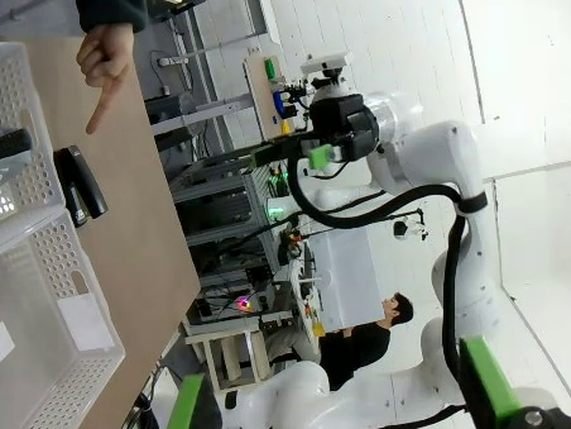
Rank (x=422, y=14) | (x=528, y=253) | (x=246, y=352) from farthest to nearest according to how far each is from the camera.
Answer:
1. (x=528, y=253)
2. (x=422, y=14)
3. (x=246, y=352)

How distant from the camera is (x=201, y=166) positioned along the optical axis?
2.71 meters

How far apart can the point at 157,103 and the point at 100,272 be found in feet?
6.75

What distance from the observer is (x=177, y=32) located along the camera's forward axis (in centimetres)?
350.1

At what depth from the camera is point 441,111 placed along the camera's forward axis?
348.8 centimetres

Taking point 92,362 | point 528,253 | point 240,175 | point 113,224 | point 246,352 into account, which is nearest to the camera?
point 92,362

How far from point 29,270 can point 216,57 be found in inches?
131.40

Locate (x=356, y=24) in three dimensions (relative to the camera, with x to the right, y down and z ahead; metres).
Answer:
(0.541, -1.505, 3.397)

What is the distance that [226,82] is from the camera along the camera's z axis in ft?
11.92

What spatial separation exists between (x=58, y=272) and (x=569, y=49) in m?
3.90

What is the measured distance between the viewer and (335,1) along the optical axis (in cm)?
336.6

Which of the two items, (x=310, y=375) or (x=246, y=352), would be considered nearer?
(x=310, y=375)

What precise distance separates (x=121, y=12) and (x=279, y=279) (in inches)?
88.44

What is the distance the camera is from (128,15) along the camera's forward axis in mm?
508

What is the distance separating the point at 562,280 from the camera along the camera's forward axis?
3.56 meters

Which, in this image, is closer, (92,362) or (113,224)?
(92,362)

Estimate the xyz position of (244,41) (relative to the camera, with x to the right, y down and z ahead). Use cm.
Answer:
(-34.2, -137.2, 347.2)

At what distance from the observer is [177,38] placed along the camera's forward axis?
11.526 ft

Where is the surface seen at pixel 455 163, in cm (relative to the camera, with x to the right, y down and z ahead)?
(24.5, -7.5, 63.3)

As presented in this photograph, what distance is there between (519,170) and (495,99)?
2.071ft

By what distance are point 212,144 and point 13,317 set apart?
3455mm

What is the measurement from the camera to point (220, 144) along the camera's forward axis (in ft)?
12.58

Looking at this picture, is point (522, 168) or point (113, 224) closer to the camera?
point (113, 224)
